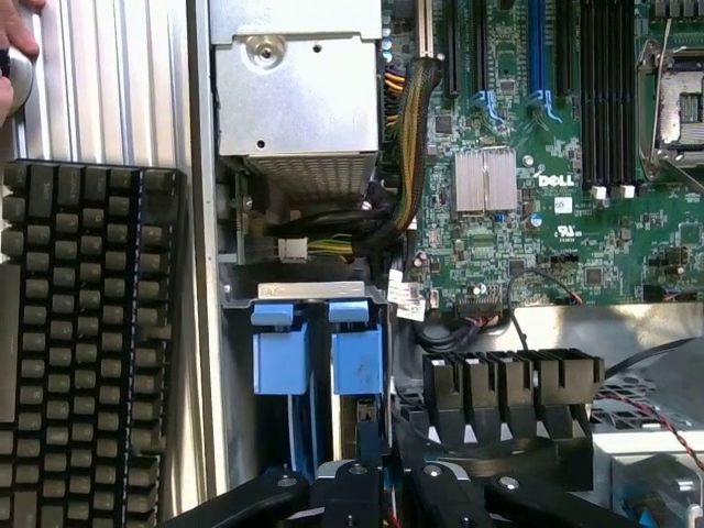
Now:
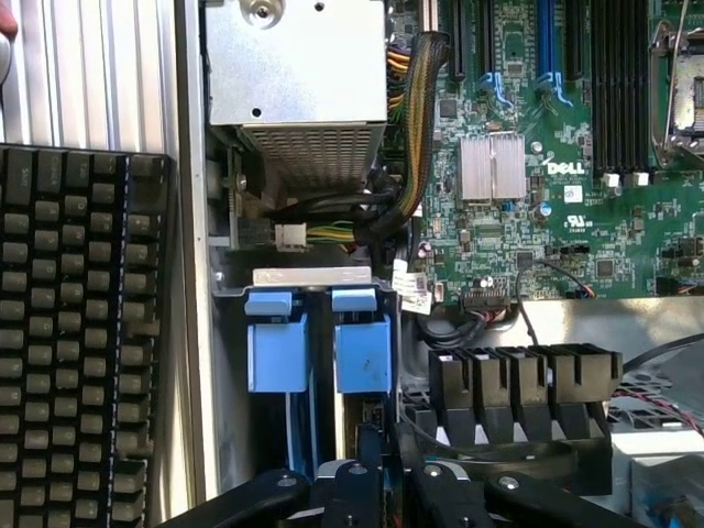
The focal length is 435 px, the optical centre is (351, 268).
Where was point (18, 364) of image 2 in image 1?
[40, 365]
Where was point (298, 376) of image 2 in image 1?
[299, 380]
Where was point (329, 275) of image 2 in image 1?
[327, 289]
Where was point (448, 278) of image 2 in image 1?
[443, 286]
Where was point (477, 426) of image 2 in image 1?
[467, 426]
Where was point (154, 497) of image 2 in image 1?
[166, 491]
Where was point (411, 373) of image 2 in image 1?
[408, 375]
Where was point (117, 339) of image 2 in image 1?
[131, 342]
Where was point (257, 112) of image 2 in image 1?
[262, 144]
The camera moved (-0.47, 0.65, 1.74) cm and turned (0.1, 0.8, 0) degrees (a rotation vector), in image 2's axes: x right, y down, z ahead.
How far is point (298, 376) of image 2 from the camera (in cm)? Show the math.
Match in image 1: (299, 380)
Lens distortion: small
With the camera's turn undone = (299, 380) rotated by (-0.1, -0.8, 0) degrees = (293, 381)
Parallax in x = 293 - 298 = -5 px, too small to triangulate
Estimated depth ≈ 16.5 cm
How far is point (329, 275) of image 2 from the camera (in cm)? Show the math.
Match in image 1: (327, 289)
Lens distortion: small
With the camera's turn undone = (327, 289) rotated by (-0.1, -0.8, 0) degrees = (321, 290)
Parallax in y = 290 - 275 = 15 px
Pixels from centre = 290 - 268 = 22 px
Depth = (focal length × move down - pixels from centre × move ahead) / parallax = (435 × 0.65 - 22 × 1.74) / 15 = (282.75 - 38.28) / 15 = 244.47 / 15 = 16.3 cm
